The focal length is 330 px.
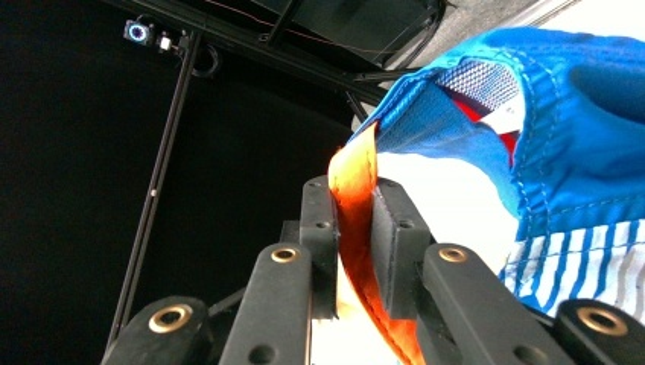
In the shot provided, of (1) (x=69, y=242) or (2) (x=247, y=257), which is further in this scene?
(2) (x=247, y=257)

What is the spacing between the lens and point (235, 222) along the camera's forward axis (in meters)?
1.370

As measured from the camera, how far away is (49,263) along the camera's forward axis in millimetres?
1025

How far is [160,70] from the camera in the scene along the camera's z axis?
4.496 feet

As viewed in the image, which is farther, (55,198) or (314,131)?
(314,131)

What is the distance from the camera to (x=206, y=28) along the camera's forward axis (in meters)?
1.406

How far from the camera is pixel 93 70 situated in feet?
4.082

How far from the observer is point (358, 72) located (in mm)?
1867

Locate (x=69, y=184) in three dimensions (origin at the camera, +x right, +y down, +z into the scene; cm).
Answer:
(-85.2, 0.9, 110.6)

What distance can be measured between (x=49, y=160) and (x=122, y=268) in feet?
1.424

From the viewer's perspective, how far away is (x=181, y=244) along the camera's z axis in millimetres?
1238

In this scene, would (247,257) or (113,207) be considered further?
(247,257)

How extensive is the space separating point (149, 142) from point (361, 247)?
1.352m

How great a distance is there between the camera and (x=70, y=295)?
1.032m

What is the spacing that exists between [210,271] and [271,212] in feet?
1.173

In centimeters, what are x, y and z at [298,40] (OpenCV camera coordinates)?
(-11.4, -70.3, 163.4)

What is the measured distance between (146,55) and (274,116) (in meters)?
0.594
